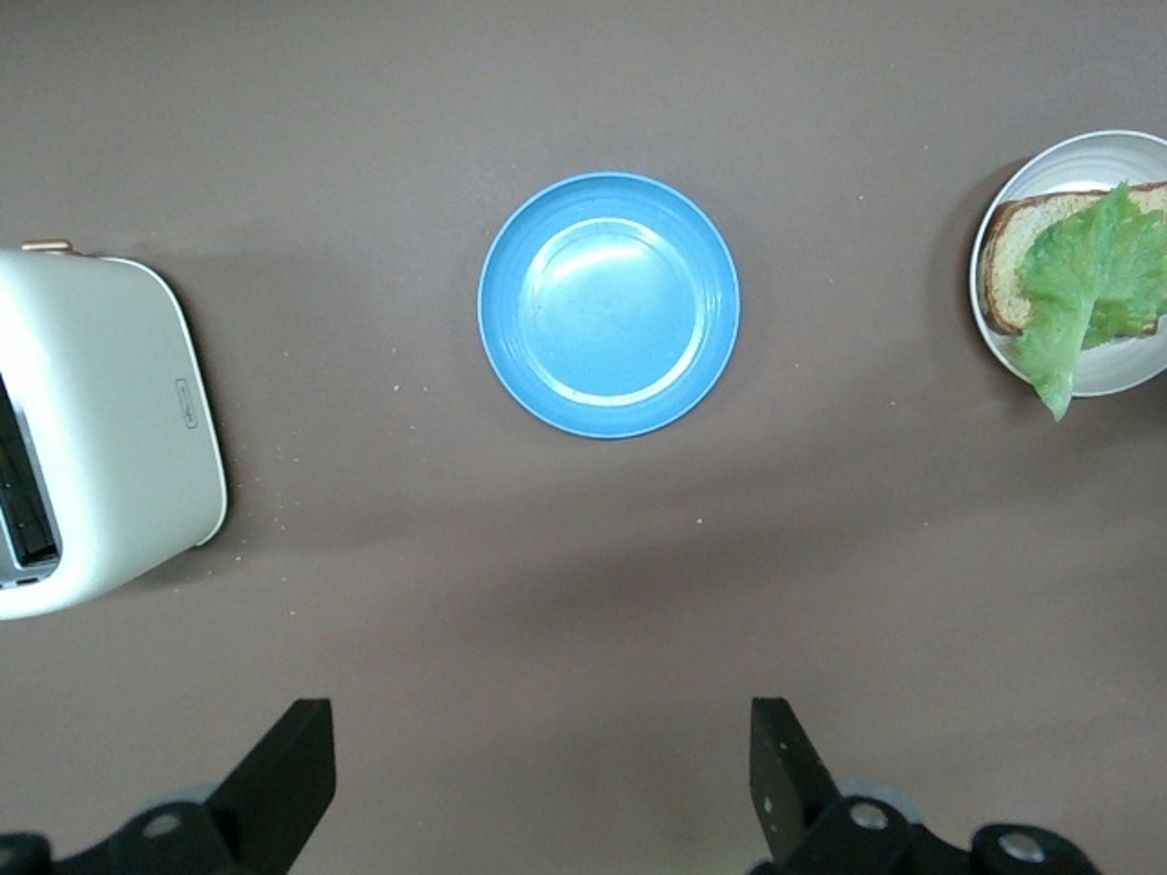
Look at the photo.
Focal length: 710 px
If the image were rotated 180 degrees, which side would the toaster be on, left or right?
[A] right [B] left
A

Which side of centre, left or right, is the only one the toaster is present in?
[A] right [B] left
B

